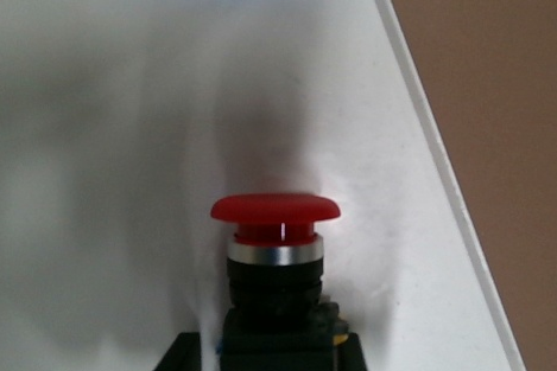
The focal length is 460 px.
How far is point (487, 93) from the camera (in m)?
0.18
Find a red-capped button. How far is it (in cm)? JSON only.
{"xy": [273, 219], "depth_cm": 13.6}
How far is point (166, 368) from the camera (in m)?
0.13
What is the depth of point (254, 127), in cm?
16.1
